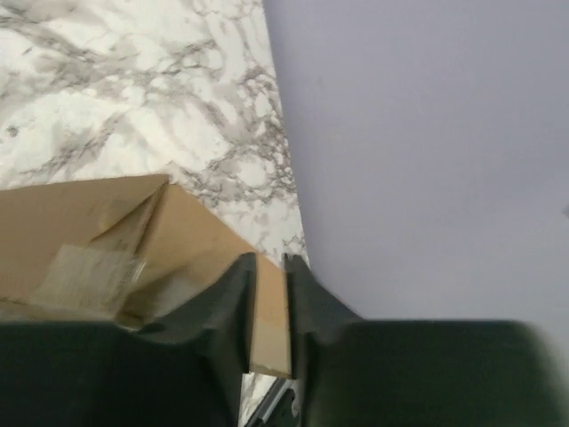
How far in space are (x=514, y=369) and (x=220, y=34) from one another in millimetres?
547

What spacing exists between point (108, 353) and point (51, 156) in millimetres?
305

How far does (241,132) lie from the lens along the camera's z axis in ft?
1.712

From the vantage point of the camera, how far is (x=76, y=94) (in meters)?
0.298

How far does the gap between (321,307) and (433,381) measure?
5.8cm

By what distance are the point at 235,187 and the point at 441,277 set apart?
0.416 m

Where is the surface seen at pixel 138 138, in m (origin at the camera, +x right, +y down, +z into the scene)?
(-0.152, -0.081, 0.353)

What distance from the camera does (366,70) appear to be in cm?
59.5

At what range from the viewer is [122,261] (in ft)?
0.421

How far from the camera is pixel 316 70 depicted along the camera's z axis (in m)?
0.628

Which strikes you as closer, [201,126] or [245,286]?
[245,286]

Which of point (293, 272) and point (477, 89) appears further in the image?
point (477, 89)

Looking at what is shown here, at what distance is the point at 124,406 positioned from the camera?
0.114ft

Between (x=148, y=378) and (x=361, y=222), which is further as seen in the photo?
(x=361, y=222)

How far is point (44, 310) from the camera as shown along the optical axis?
12.8 centimetres

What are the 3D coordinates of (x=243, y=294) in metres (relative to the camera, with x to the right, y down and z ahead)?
(-0.013, 0.022, 0.101)

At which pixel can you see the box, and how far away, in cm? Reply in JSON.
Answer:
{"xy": [80, 222], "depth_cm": 15.2}

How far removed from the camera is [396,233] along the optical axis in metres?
0.653
